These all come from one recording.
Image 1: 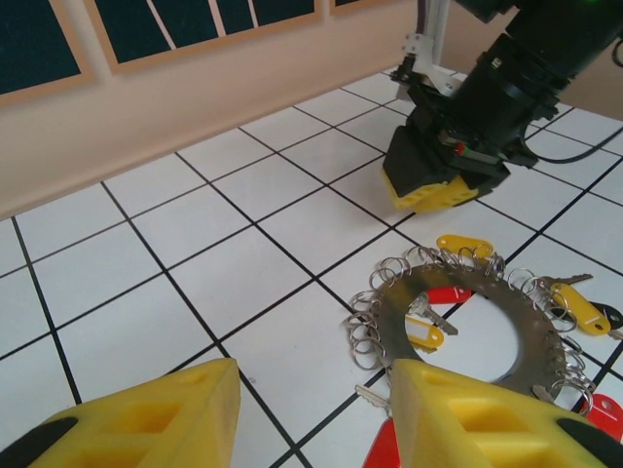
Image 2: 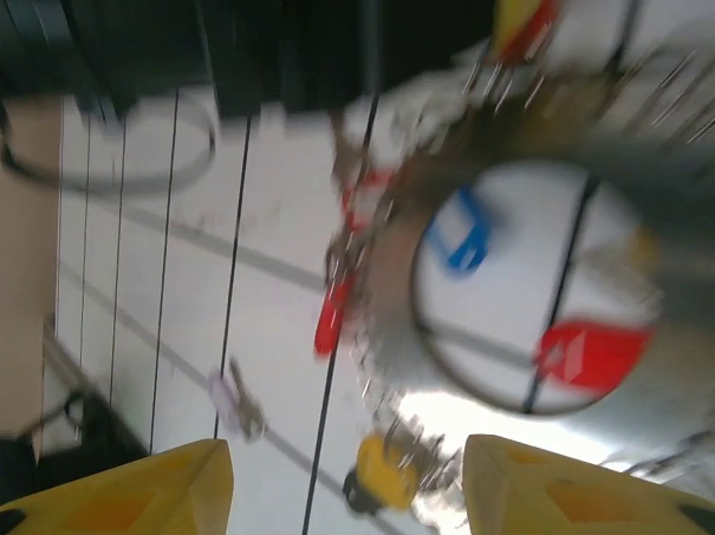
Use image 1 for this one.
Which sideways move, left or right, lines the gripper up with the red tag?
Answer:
right
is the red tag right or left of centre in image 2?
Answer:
right
